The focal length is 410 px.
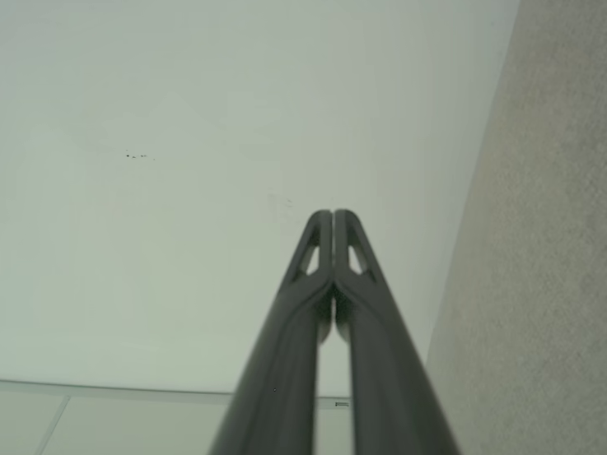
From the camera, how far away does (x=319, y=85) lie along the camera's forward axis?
0.559 metres

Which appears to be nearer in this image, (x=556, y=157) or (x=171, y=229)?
(x=556, y=157)

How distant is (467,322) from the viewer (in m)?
0.410

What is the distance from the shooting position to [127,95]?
600 mm

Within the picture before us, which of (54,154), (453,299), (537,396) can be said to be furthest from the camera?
(54,154)

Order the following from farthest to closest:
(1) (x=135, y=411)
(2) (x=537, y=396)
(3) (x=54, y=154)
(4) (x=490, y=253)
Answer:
(1) (x=135, y=411) → (3) (x=54, y=154) → (4) (x=490, y=253) → (2) (x=537, y=396)

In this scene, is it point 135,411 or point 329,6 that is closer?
point 329,6

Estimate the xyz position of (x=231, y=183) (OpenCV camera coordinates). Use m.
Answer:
(-0.121, -0.075, 0.685)

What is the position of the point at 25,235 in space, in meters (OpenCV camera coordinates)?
(-0.536, 0.015, 0.802)

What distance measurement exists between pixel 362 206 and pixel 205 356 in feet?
1.875

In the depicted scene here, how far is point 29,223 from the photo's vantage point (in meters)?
0.781

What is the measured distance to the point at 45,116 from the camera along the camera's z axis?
63.4 centimetres

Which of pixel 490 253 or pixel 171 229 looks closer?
pixel 490 253

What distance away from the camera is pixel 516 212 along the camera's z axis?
0.292 metres

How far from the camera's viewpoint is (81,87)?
59.8cm

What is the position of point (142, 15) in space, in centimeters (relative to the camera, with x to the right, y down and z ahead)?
(-21.2, -28.1, 52.1)

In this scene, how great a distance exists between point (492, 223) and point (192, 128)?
467mm

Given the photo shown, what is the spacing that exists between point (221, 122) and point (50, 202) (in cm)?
37.4

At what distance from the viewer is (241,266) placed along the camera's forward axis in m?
0.812

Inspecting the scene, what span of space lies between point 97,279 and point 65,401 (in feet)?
1.164

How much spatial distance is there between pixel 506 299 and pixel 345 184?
387 mm

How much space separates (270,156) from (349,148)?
0.127m

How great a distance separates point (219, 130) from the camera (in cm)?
62.3
